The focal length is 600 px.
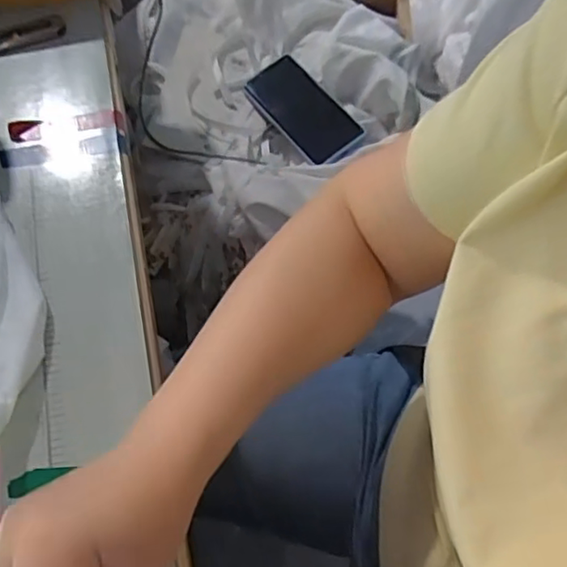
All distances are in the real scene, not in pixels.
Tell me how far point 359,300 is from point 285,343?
56 millimetres

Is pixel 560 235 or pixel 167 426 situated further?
pixel 167 426

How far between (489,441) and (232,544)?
15.92 inches

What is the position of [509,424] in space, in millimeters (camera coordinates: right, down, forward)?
(94, 60, 252)

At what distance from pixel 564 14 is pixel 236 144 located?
58.0 centimetres

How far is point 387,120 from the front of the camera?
0.811 m

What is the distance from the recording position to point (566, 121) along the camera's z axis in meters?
0.233

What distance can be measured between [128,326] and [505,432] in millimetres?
636

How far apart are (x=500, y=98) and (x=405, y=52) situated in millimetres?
573

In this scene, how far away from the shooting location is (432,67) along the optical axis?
1.651m

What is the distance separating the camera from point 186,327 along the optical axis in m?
0.820

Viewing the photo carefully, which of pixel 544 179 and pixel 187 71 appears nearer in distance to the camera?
pixel 544 179

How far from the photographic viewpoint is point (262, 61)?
85.7cm

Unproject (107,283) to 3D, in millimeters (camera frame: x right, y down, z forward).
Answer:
(-233, 3, 788)

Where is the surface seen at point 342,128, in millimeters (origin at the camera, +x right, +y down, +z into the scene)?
(72, -191, 813)

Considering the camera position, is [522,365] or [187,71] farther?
[187,71]

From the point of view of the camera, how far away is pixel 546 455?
247 millimetres

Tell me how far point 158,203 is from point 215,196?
0.077 m

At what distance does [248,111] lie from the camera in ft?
2.702

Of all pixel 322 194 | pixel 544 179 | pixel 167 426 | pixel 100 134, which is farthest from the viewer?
pixel 100 134

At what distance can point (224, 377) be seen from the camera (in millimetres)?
307

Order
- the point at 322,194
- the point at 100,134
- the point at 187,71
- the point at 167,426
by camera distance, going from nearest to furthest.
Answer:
the point at 167,426, the point at 322,194, the point at 100,134, the point at 187,71

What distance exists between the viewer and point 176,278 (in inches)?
29.73
